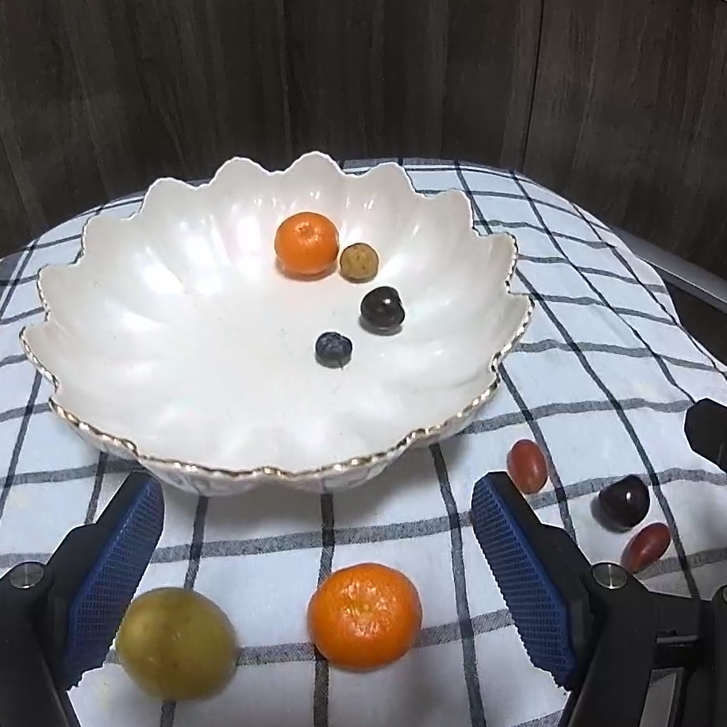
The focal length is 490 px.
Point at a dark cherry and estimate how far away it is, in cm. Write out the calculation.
Position in the image: (382, 309)
Edge pixels: (382, 286), (382, 335)
Size in pixels = 335 - 286 = 49 px
Actual size ~ 3.0 cm
Distance = focal length * actual size / size in pixels = 490 * 3.0 / 49 = 30.0 cm
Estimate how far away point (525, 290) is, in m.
0.34
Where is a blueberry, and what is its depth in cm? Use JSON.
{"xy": [333, 348], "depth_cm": 28.0}
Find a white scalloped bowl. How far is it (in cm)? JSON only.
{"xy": [163, 365], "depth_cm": 29.3}
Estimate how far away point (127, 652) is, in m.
0.14
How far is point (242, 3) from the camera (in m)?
0.55
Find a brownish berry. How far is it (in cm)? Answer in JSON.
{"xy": [359, 262], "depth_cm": 33.3}
